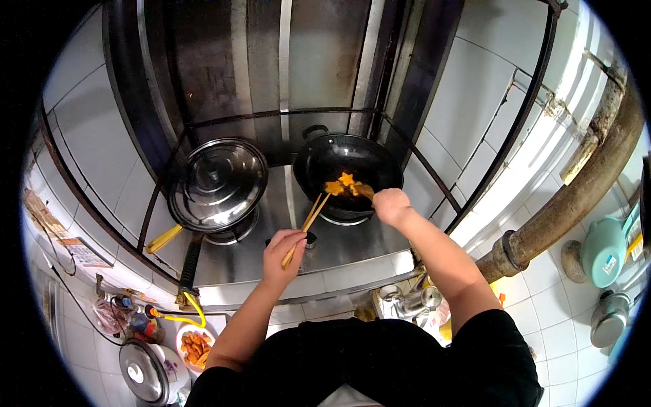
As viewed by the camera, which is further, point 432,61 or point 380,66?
point 380,66

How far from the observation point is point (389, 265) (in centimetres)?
71.3

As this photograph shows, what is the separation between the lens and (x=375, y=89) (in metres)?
0.774

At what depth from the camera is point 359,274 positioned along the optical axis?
681 millimetres

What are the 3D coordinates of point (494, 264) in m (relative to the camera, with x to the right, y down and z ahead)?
(0.464, 0.182, 0.483)

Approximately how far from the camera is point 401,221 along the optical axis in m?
0.407

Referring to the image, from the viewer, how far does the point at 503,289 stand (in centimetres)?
58.4

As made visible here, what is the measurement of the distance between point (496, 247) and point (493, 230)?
0.250m

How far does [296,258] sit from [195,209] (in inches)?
16.18

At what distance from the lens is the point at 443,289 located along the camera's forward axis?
31.4 centimetres

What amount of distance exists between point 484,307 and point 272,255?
14.82 inches

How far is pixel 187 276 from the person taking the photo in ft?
1.172

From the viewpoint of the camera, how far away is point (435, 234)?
0.363 meters

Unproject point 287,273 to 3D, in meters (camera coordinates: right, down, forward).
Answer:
(-0.098, 0.129, 0.365)

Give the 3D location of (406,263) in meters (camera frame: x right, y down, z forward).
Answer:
(0.237, 0.216, 0.709)

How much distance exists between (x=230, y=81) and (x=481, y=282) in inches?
33.67

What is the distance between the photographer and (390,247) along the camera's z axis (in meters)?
0.886

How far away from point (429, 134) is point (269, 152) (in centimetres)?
63.5

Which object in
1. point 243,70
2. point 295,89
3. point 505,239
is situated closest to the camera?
point 505,239

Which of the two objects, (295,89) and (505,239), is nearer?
(505,239)

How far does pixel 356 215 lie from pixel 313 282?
0.271 m

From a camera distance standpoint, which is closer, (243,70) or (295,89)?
(243,70)

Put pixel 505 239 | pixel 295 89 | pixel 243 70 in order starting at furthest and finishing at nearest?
pixel 295 89 → pixel 243 70 → pixel 505 239
